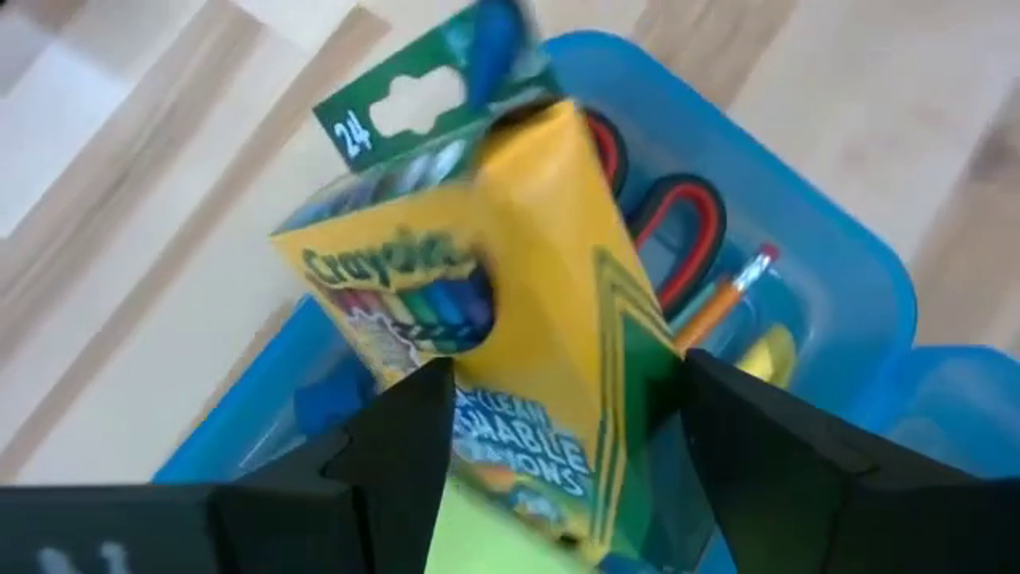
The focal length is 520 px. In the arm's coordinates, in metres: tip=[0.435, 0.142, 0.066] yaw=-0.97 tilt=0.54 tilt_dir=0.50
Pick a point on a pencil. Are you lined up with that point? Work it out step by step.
Pencil: pixel (737, 286)
Spot straight below the gripper: (562, 381)
Error right in the picture ≈ 0.067 m
Error up in the picture ≈ 0.033 m
Picture right, in the arm's axes = (cos(yaw), sin(yaw)) = (cos(-0.97), sin(-0.97)) = (0.565, -0.825)
Picture up, in the arm's axes = (-sin(yaw), cos(yaw)) = (0.825, 0.565)
Move = error right × picture right + error up × picture up = 0.067 × (0.565, -0.825) + 0.033 × (0.825, 0.565) = (0.065, -0.037) m
Goal = tip + move = (0.435, 0.142) + (0.065, -0.037) = (0.500, 0.105) m
Distance to move = √(0.065² + (-0.037)²) = 0.075 m
Lined up (within 0.02 m)? 0.075 ≥ 0.02, so no
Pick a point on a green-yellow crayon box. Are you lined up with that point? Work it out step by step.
Green-yellow crayon box: pixel (477, 319)
Spot straight below the gripper: (562, 381)
Error right in the picture ≈ -0.018 m
Error up in the picture ≈ 0.011 m
Picture right, in the arm's axes = (cos(yaw), sin(yaw)) = (cos(-0.97), sin(-0.97)) = (0.565, -0.825)
Picture up, in the arm's axes = (-sin(yaw), cos(yaw)) = (0.825, 0.565)
Move = error right × picture right + error up × picture up = -0.018 × (0.565, -0.825) + 0.011 × (0.825, 0.565) = (-0.001, 0.021) m
Goal = tip + move = (0.435, 0.142) + (-0.001, 0.021) = (0.434, 0.163) m
Distance to move = √((-0.001)² + 0.021²) = 0.021 m
Lined up (within 0.02 m)? 0.021 ≥ 0.02, so no
